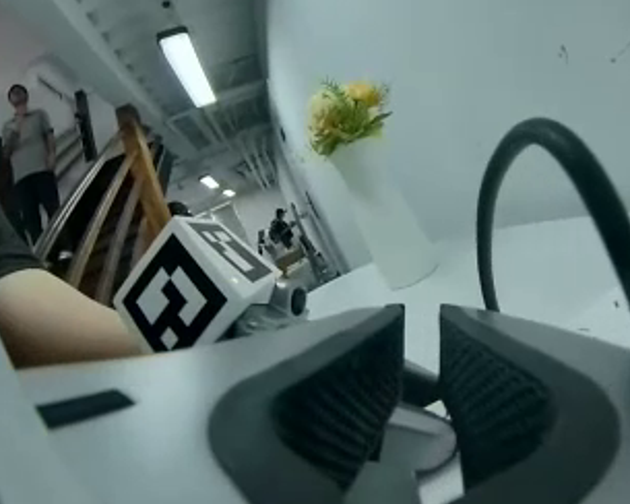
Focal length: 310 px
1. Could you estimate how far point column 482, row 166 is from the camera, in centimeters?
50.6
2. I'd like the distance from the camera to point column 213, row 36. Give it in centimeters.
236.2
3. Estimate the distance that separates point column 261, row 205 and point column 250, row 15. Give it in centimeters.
240.5
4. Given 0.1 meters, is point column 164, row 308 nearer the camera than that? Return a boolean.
false
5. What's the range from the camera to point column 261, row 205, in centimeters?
422.3
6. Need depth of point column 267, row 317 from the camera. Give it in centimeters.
19.5
